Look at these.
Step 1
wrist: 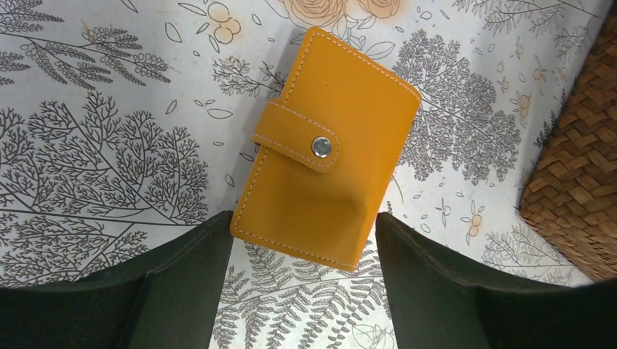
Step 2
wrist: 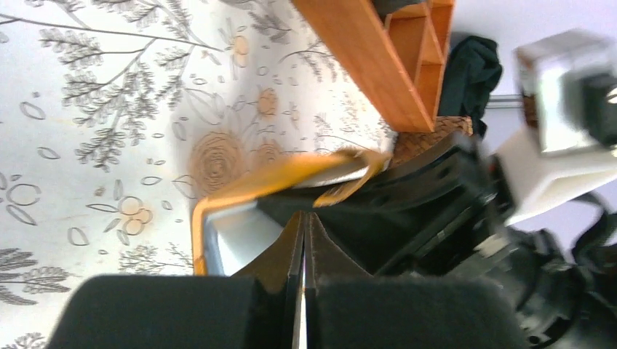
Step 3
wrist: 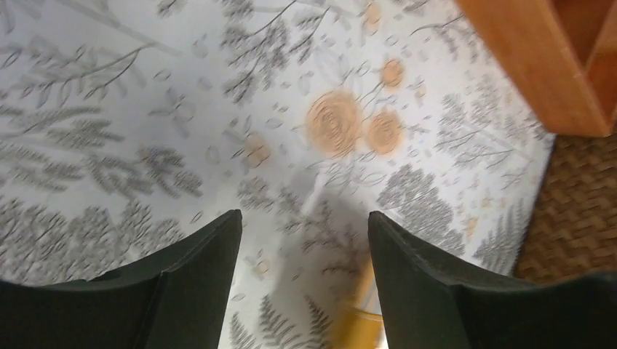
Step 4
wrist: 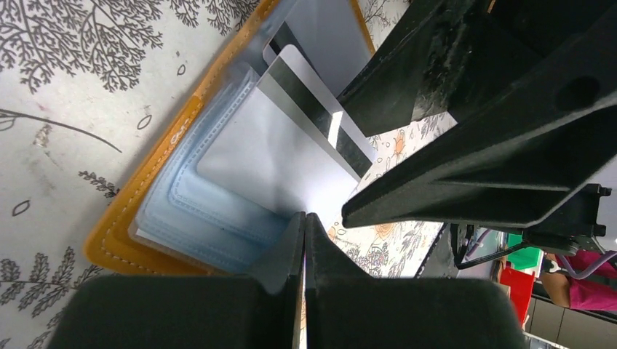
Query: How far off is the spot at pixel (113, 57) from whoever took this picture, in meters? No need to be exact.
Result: around 0.09m
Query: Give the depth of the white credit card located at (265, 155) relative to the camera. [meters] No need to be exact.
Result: around 0.12m
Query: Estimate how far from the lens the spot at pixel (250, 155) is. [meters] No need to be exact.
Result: around 0.11m
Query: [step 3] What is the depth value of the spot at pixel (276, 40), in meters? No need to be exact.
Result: around 0.16m
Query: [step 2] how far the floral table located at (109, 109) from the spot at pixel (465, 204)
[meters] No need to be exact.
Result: around 0.15m
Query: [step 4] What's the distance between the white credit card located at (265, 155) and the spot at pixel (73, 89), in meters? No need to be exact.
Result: around 0.06m
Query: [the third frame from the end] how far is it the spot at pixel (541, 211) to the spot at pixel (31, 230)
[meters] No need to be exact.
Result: around 0.19m
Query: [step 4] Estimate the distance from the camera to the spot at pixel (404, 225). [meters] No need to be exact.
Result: around 0.28m
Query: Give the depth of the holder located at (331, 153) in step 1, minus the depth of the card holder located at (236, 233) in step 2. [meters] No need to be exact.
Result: -0.03m
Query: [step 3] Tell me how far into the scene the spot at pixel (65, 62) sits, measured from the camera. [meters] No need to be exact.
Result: around 0.12m
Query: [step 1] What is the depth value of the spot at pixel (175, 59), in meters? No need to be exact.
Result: around 0.14m
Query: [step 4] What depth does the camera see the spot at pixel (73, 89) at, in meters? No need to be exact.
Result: around 0.08m
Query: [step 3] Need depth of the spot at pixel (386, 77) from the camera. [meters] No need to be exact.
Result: around 0.20m
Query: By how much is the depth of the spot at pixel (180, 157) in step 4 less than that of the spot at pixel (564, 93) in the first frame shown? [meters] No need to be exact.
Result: 0.15m
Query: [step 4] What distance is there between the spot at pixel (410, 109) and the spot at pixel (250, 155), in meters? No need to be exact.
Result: around 0.08m
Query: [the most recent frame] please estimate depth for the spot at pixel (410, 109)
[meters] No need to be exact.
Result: around 0.15m
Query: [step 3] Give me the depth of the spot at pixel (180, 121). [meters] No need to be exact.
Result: around 0.14m
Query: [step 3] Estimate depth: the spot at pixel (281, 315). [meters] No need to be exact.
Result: around 0.19m
